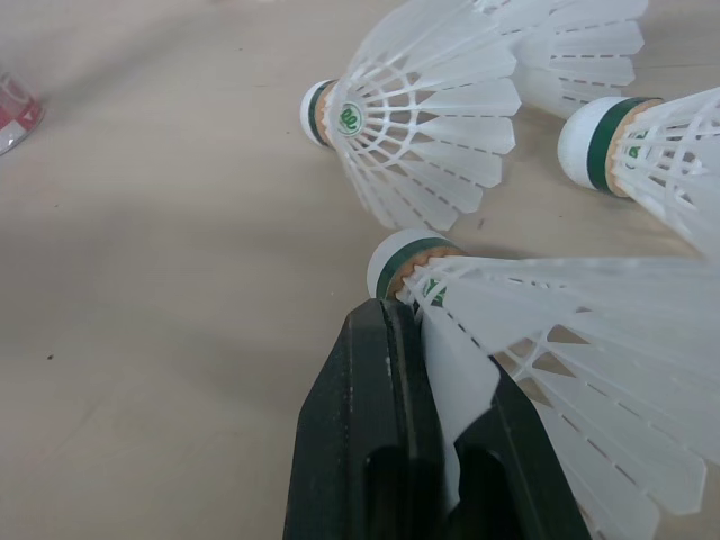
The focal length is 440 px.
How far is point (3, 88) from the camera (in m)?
0.272
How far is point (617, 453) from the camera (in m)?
0.082
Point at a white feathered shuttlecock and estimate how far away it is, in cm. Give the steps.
Pixel: (416, 123)
Edges: (354, 187), (504, 43)
Apparent span = sqrt((504 - 354)^2 + (187 - 43)^2) = 208 px
Actual span ≈ 6.7 cm
Depth = focal length * actual span / apparent span = 440 * 6.7 / 208 = 14.2 cm
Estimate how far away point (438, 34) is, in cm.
14.0
